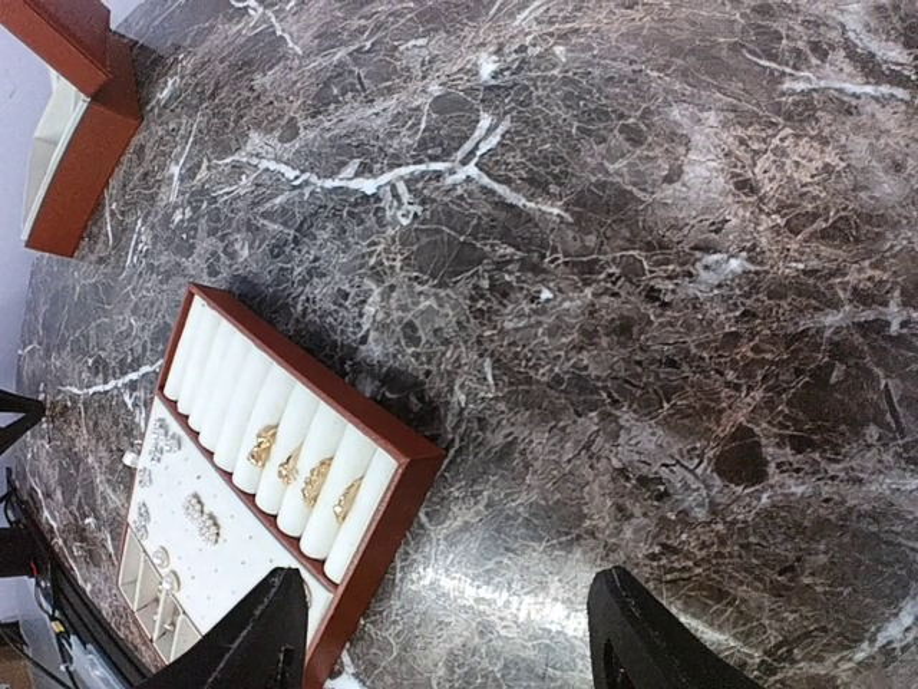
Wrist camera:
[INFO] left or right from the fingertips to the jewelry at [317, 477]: Left
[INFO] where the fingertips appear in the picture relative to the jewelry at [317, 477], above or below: Below
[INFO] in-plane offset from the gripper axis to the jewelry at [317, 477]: 0.045m left, 0.024m down
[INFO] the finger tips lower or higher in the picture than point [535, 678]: Higher
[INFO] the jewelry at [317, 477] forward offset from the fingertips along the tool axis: 0.065m
